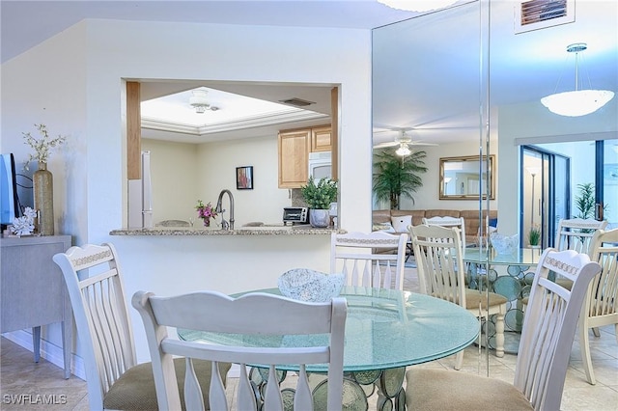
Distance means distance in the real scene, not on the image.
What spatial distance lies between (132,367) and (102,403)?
0.89ft

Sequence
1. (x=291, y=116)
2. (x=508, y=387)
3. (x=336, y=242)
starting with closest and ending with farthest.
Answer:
(x=508, y=387), (x=336, y=242), (x=291, y=116)

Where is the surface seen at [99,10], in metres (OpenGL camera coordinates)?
(-1.29, 1.21, -2.62)

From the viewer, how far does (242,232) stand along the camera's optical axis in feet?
9.00

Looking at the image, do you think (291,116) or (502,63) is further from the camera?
(291,116)

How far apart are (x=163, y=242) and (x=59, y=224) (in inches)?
33.2

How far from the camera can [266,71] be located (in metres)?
2.87

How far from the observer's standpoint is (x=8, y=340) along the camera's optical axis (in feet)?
11.8

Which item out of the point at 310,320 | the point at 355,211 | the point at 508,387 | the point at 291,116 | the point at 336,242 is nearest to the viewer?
the point at 310,320

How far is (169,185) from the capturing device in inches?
284

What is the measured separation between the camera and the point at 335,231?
9.12 feet

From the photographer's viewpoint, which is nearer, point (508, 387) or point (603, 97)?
point (508, 387)

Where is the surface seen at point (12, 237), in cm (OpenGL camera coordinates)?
(-187, -20, -266)

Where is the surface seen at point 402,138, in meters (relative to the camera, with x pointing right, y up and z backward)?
(0.75, 0.54, -3.42)

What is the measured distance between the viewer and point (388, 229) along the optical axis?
11.1 feet

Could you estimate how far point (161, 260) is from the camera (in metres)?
2.83

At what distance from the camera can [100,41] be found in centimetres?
276

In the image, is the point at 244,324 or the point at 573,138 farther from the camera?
the point at 573,138

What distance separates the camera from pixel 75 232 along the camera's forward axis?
289 centimetres

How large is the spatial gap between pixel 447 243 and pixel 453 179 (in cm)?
91

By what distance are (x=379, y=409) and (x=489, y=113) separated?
2.38 meters

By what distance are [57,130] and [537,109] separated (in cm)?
367

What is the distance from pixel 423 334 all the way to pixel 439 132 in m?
2.47
